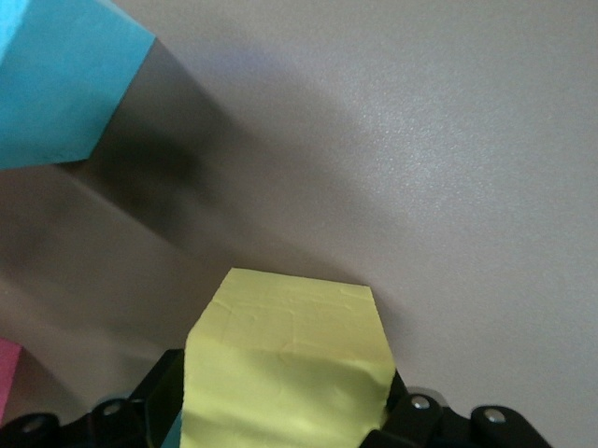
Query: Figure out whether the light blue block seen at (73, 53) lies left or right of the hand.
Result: left
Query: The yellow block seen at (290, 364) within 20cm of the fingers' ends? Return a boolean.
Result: true
